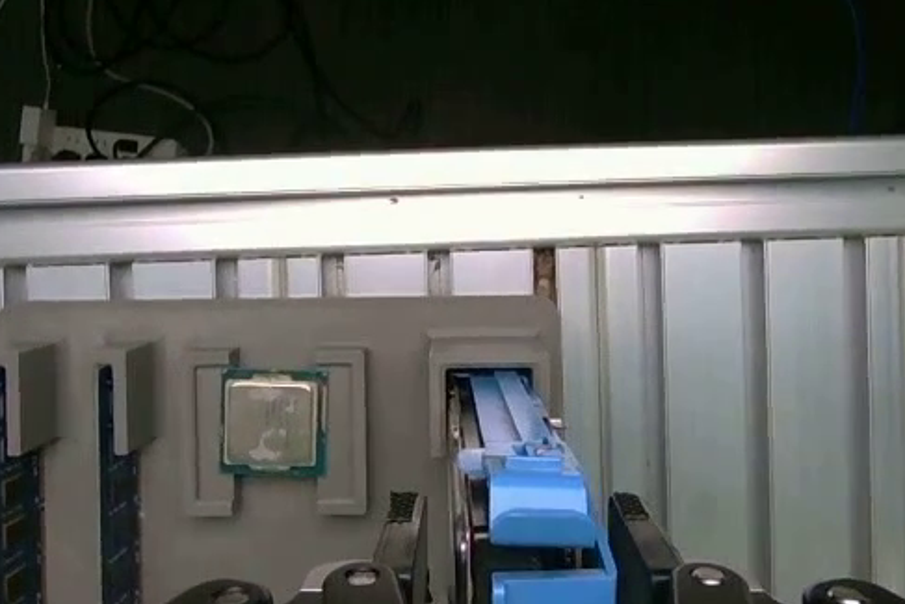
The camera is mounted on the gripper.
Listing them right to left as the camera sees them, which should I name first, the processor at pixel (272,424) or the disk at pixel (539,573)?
the disk
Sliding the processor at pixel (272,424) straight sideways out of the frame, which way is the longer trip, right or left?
right
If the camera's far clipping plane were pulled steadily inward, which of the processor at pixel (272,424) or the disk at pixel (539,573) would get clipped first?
the processor
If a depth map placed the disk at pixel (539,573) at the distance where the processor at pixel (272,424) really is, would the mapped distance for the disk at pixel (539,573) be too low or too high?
too high
